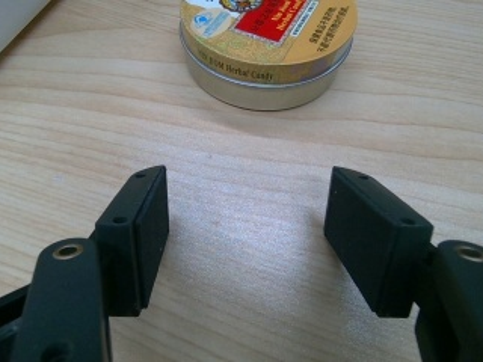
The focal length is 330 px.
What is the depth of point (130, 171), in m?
0.120
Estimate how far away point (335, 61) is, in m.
0.123
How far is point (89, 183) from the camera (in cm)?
11.8
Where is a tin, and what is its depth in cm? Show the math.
Position in the image: (267, 46)
Opposite edges: (186, 55), (347, 55)
Size in pixels = 347 − 186 = 161 px
Real size ≈ 6.2 cm
Depth = focal length × real size / size in pixels = 330 × 6.2 / 161 = 12.7 cm
